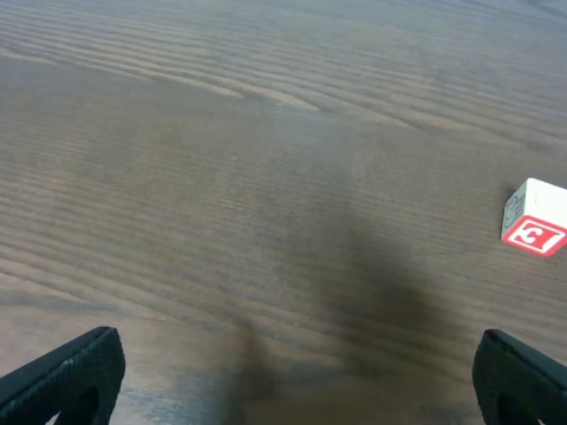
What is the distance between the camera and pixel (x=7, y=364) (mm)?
186

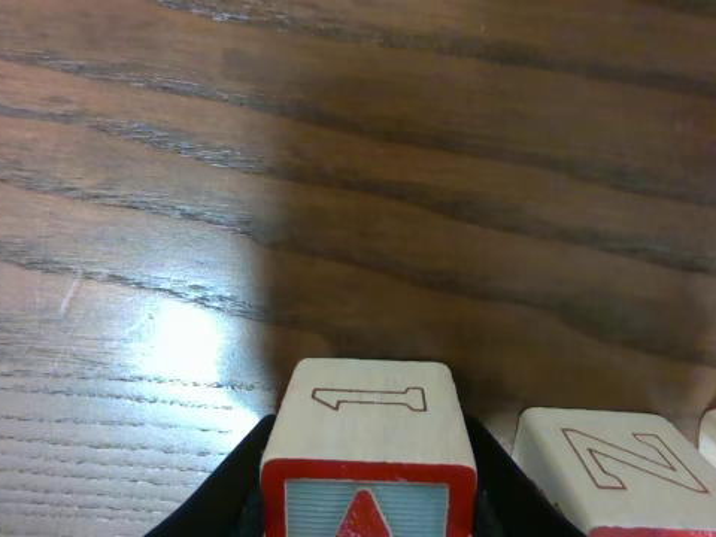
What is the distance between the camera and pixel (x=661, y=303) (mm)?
90

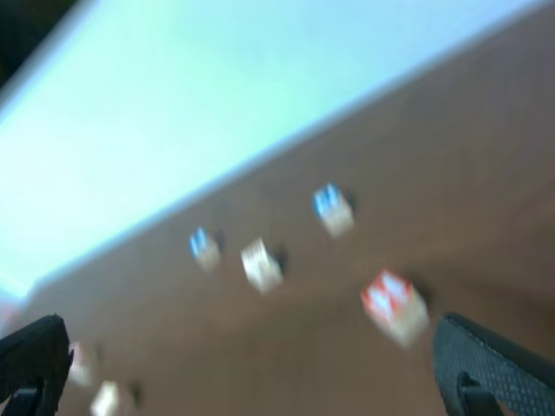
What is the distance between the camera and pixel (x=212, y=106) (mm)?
665

